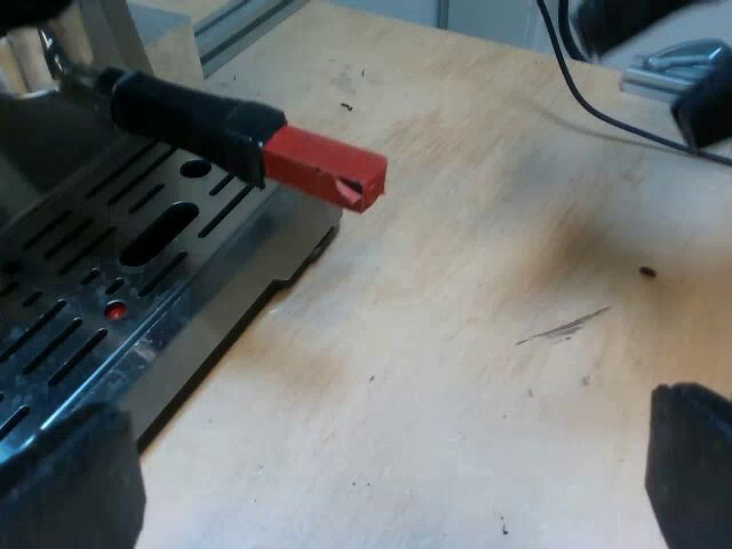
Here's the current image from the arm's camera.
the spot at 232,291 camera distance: 37 cm
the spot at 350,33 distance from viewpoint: 67 cm
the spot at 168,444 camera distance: 35 cm
